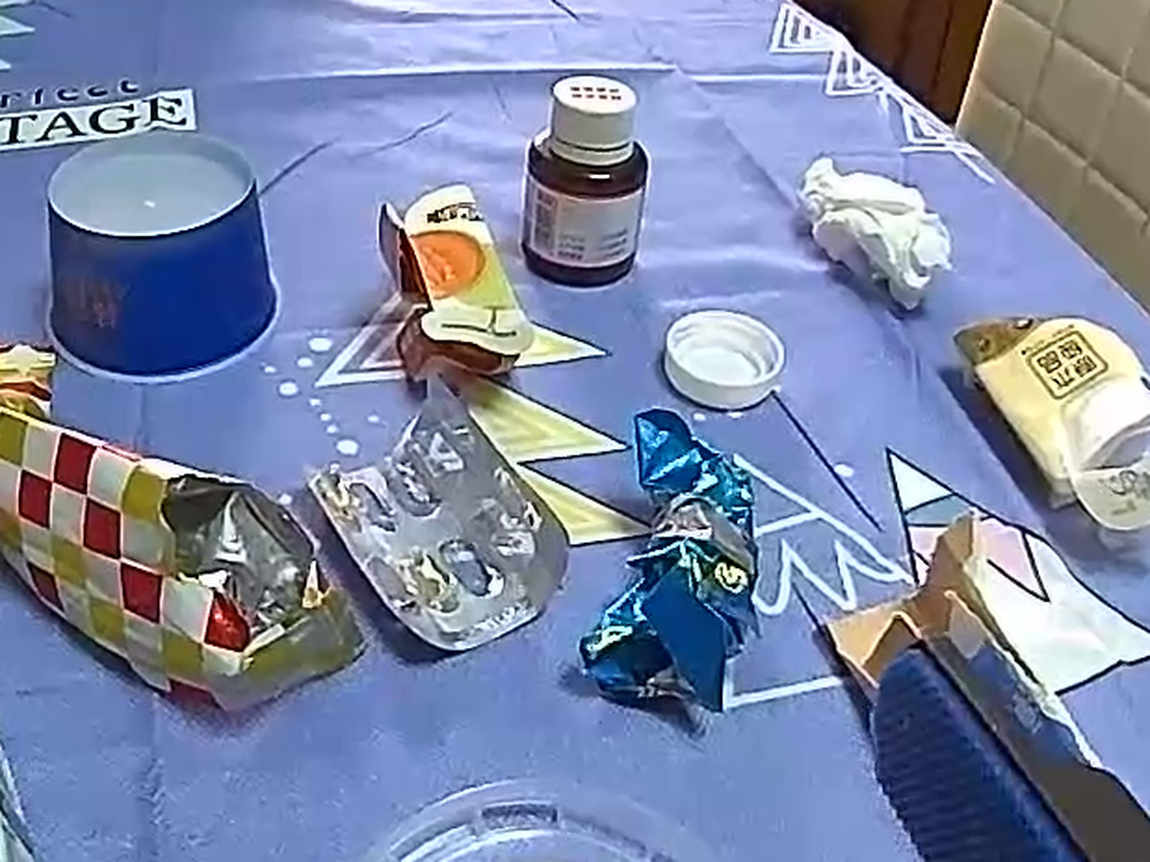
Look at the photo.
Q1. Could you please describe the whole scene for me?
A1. Assorted packaging and small items are spread over a bluish-purple tablecloth with triangle patterns, including a brown bottle with a white lid, a blue tub, an empty-looking blister pack, a crumpled white tissue and several wrappers. A dark blue ridged gripper finger reaches in from the lower right beside an open piece of packaging. Pale tiles are visible in the upper right corner.

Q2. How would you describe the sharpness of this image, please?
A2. The image is somewhat soft and grainy, so most of the small print is hard to read.

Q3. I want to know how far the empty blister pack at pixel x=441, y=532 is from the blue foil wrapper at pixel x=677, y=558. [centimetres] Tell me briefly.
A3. Somewhere around 7.3 cm.

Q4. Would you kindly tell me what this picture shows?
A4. It shows a patterned tabletop scattered with used wrappers, containers and other small packaging, with part of a gripper visible at the lower right.

